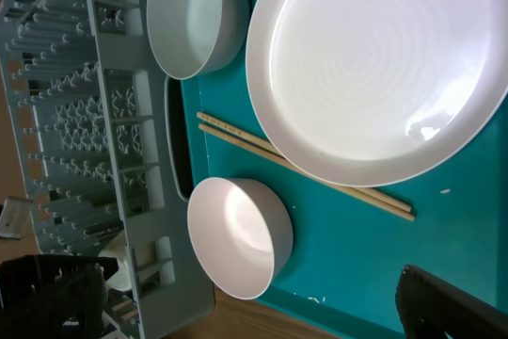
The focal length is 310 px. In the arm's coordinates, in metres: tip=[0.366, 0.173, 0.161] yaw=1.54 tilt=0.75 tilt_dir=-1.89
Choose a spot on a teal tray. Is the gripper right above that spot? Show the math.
Teal tray: pixel (468, 238)
Spot straight below the gripper: (396, 184)
Error right in the picture ≈ 0.042 m
Error up in the picture ≈ -0.032 m
Picture right, in the arm's axes = (cos(yaw), sin(yaw)) = (cos(1.54), sin(1.54)) = (0.031, 1.000)
Picture up, in the arm's axes = (-sin(yaw), cos(yaw)) = (-1.000, 0.031)
Move = error right * picture right + error up * picture up = 0.042 * (0.031, 1.000) + (-0.032) * (-1.000, 0.031) = (0.033, 0.041) m
New position = tip + move = (0.366, 0.173) + (0.033, 0.041) = (0.399, 0.214) m
Length of the move = sqrt(0.033^2 + 0.041^2) = 0.053 m
Lined up (within 0.02 m)? 0.053 >= 0.02, so no
